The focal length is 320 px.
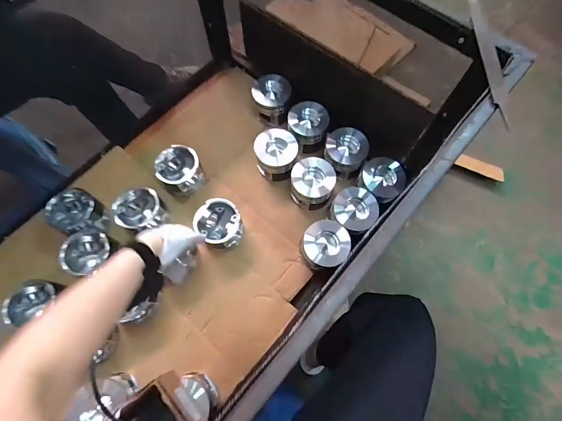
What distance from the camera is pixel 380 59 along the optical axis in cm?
124.6

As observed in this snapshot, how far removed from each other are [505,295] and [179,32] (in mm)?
1625

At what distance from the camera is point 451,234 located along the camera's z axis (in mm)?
1131

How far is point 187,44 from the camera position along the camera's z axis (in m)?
1.435

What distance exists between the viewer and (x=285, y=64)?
961 millimetres

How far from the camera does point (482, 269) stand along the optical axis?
1060mm

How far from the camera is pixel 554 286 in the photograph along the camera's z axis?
3.395 feet

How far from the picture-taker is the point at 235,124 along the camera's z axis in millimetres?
937

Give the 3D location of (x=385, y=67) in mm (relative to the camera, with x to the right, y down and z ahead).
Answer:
(413, -566, 1258)

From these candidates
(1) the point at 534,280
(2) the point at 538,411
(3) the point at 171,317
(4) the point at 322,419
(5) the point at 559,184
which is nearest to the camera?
(4) the point at 322,419

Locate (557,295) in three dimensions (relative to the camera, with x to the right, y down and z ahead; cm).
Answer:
(90.1, 27.8, 103.5)

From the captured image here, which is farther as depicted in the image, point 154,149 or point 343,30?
point 343,30

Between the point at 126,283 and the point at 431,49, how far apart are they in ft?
4.780

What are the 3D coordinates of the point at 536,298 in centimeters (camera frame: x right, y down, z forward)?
(83.6, 28.8, 104.0)

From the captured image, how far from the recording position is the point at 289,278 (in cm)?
81.4

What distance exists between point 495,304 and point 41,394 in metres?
1.173

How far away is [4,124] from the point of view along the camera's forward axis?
0.962m

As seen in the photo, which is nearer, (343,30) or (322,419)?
(322,419)

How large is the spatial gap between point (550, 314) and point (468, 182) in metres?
0.503

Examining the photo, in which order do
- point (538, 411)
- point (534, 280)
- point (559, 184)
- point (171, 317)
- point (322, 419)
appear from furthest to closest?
1. point (559, 184)
2. point (534, 280)
3. point (538, 411)
4. point (171, 317)
5. point (322, 419)

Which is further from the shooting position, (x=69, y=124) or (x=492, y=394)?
(x=69, y=124)

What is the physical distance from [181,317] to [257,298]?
0.658 ft

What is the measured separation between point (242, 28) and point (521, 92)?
1.165 metres
